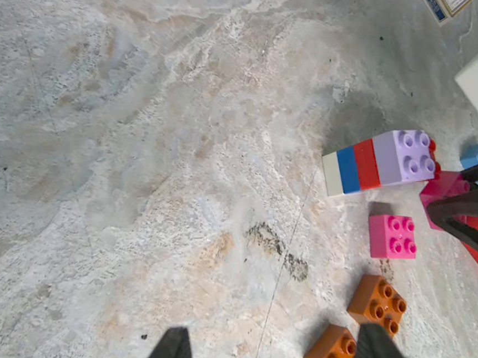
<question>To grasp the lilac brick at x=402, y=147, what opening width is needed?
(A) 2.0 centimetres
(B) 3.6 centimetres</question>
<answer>B</answer>
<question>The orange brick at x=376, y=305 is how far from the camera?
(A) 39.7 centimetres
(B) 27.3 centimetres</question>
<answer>B</answer>
